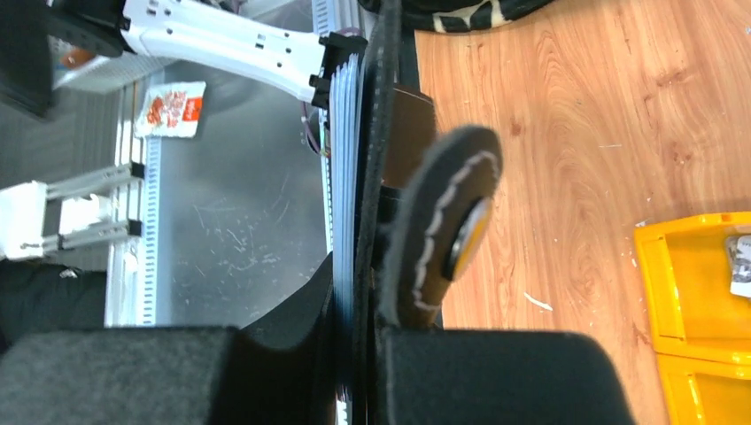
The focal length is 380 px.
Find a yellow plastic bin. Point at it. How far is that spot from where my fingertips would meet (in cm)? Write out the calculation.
Where the fingertips would meet: at (356, 260), depth ≈ 14.9 cm
Yellow plastic bin: at (700, 316), depth ≈ 37.0 cm
Forward = object depth - fingertip depth = 37.0 - 14.9 = 22.1 cm
Right of the fingertips ≈ 32.8 cm
Down from the fingertips ≈ 8.5 cm
Distance = sqrt(forward^2 + right^2 + down^2) = sqrt(22.1^2 + 32.8^2 + 8.5^2) = 40.5 cm
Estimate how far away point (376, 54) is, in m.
0.085
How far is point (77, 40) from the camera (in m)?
0.369
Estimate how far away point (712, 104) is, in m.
0.399
